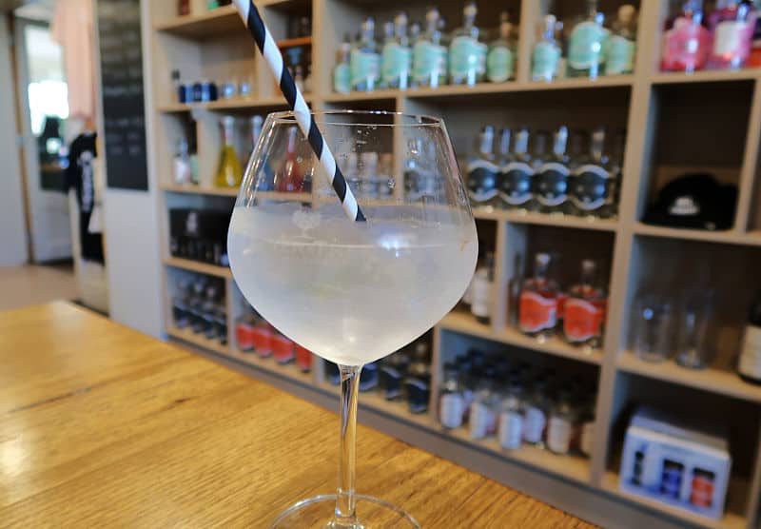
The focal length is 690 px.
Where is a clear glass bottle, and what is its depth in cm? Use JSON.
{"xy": [585, 309], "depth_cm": 167.0}
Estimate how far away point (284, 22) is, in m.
2.232
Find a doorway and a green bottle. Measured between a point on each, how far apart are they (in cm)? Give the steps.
Doorway: at (44, 137), depth ≈ 476.3 cm
Green bottle: at (502, 53), depth ≈ 170.1 cm
Gap across the image ≈ 263.1 cm
Depth gap = 476.3 - 170.1 = 306.2 cm
Straight-line distance = √(gap across the image² + depth gap²) = √(263.1² + 306.2²) = 403.7 cm
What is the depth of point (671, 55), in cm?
150.2
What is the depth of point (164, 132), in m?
2.558
